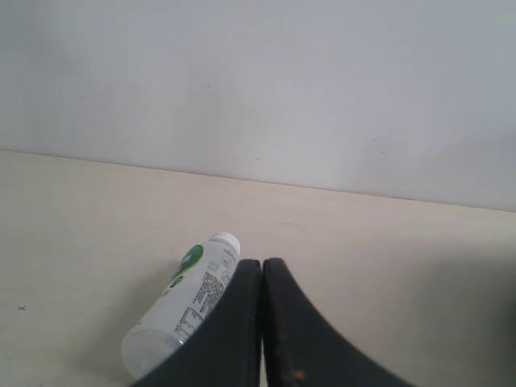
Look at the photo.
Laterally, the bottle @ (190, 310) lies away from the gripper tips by 5.4 cm left.
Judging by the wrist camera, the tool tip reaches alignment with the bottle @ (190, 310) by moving down.
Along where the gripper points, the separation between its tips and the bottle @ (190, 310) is 16.6 cm.
